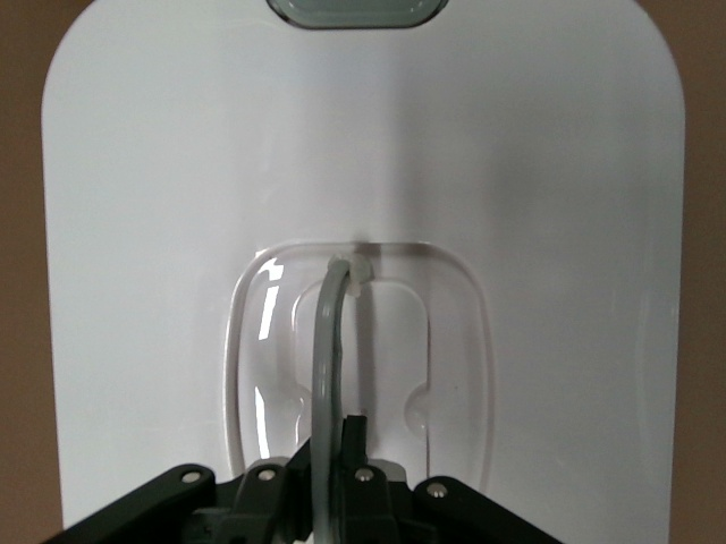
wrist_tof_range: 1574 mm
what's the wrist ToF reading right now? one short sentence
The wrist ToF reads 1574 mm.
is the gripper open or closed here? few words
Can't tell from this view
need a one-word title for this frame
Panel
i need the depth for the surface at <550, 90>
16.0 cm
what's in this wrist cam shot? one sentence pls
A glossy white panel with rounded top corners on a brown surface, with a grey cable or tube coming out of a recess in it and black gripper parts at the bottom edge.
